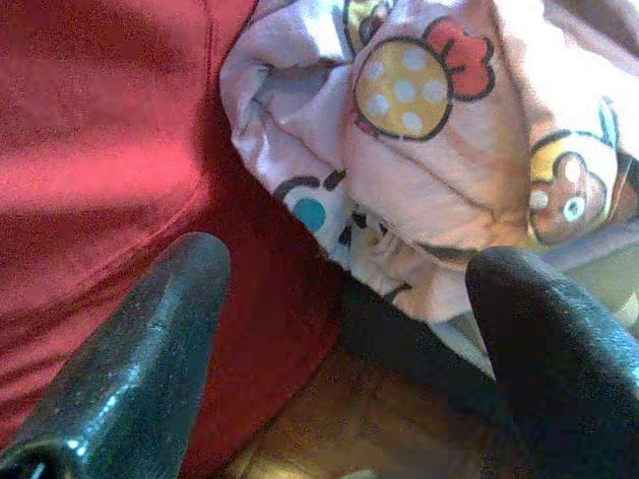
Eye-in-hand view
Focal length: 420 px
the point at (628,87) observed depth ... 23.1 centimetres
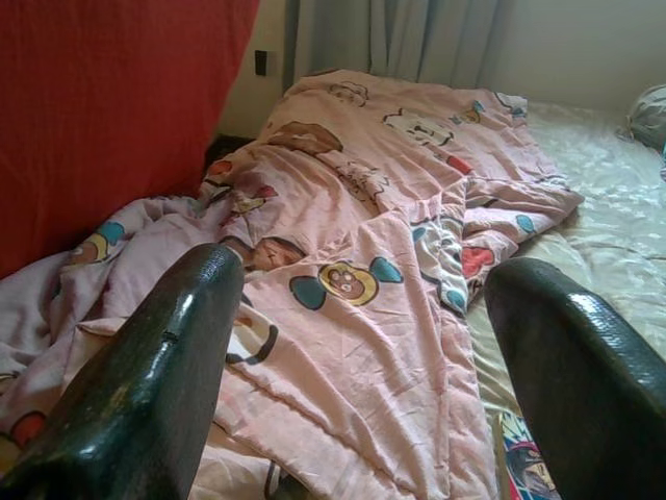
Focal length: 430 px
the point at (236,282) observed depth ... 9.9 centimetres
